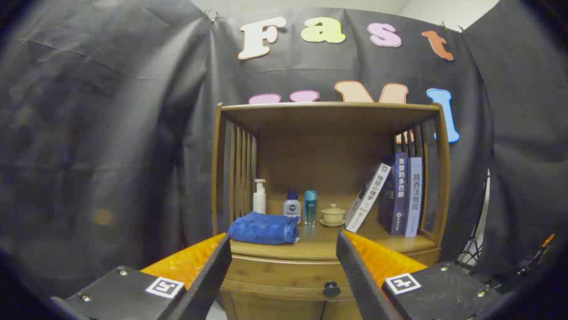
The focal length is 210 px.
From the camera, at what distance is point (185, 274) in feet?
0.268

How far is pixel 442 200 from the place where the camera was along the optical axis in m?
0.366

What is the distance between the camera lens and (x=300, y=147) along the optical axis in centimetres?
77.8

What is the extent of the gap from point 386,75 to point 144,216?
1.212 meters

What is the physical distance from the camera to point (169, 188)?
745 mm

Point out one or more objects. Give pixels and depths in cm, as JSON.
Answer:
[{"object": "pump bottle", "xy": [259, 197], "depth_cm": 67.1}, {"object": "lidded cup", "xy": [333, 214], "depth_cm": 63.6}, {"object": "dark knob", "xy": [332, 289], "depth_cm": 36.3}, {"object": "folded blue towel", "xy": [263, 229], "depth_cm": 47.6}, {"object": "countertop", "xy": [319, 250], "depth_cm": 44.1}]

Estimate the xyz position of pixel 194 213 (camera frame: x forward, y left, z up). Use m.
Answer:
(0.791, 0.382, -0.260)

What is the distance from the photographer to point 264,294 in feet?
1.261

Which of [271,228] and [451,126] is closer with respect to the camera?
[271,228]

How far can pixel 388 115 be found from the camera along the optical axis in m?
0.475

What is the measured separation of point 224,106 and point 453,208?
1.070 meters

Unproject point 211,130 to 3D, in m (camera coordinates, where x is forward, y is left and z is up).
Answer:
(0.875, 0.324, 0.149)

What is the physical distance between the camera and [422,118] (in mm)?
464

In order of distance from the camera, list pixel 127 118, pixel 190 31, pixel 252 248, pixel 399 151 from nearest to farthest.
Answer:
pixel 252 248, pixel 127 118, pixel 399 151, pixel 190 31

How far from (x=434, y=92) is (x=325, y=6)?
2.946 ft

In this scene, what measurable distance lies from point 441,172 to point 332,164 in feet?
1.384

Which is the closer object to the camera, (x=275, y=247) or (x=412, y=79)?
(x=275, y=247)

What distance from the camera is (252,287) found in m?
0.400
